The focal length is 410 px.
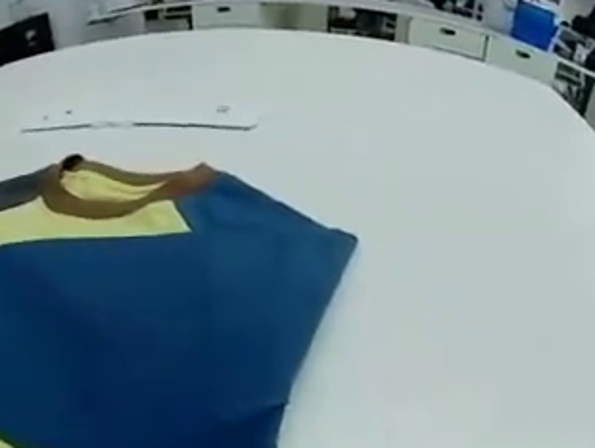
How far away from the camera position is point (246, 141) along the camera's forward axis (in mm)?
325

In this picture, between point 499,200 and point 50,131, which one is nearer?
point 499,200

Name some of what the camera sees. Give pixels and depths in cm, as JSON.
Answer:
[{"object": "blue sleeve", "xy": [116, 337], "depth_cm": 15.4}, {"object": "pale strip", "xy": [144, 122], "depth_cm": 36.9}]

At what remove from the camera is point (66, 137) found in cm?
36.0

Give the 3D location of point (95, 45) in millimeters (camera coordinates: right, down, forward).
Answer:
(-478, -481, 860)

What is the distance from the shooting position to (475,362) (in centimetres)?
16.1

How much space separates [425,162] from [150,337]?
0.799ft

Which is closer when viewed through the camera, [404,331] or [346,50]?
[404,331]

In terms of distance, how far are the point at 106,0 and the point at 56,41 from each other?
414 mm

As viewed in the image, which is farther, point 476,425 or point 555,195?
point 555,195

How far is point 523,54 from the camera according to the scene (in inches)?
71.01

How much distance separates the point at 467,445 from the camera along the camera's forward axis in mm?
129

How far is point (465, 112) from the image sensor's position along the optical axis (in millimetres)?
427

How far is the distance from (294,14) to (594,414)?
9.326 feet

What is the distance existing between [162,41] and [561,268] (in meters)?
0.809

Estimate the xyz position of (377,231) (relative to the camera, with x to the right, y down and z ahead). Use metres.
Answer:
(0.046, 0.003, 0.232)

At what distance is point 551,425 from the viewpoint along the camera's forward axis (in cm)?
13.4

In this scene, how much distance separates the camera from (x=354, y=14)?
4189 millimetres
